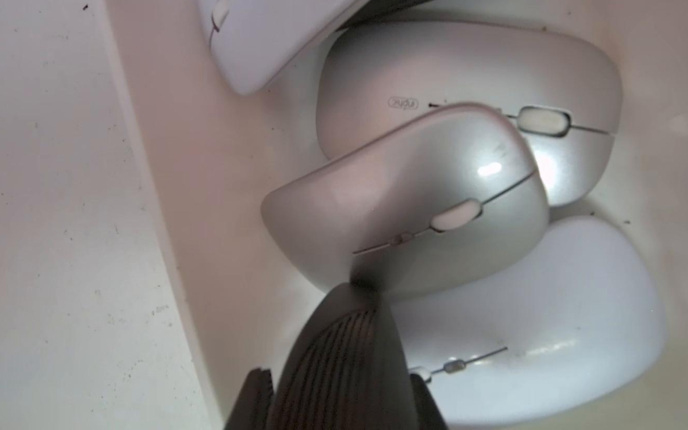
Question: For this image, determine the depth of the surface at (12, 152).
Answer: 0.258 m

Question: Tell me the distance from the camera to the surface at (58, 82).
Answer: 0.230 m

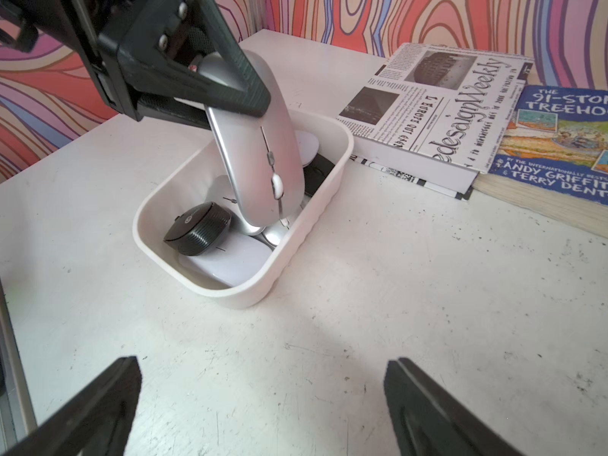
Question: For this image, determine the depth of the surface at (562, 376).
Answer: 0.230 m

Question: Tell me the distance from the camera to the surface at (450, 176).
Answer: 0.321 m

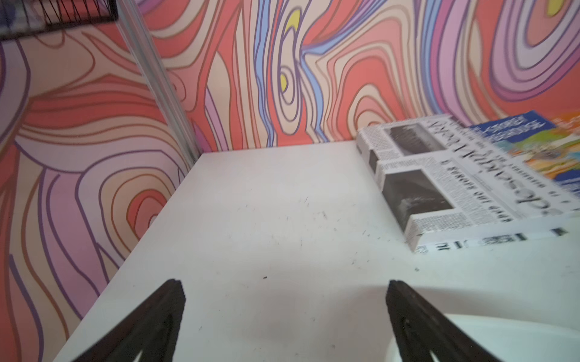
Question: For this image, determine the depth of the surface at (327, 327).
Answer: 0.209 m

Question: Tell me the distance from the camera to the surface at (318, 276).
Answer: 0.249 m

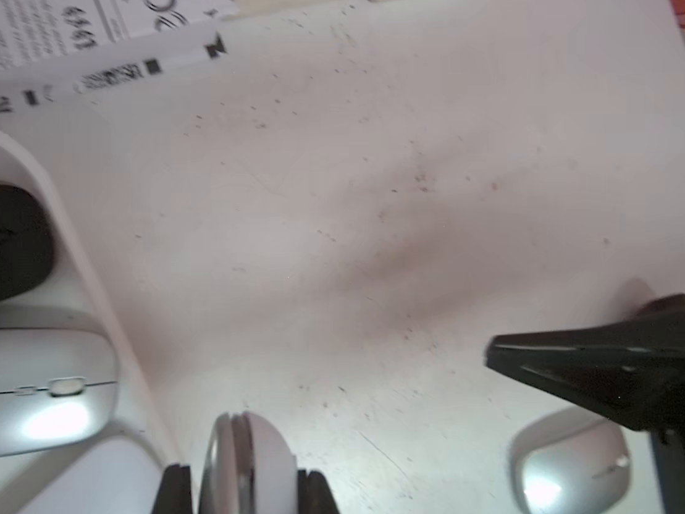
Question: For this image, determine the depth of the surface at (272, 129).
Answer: 0.284 m

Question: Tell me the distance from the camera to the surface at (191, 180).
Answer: 0.254 m

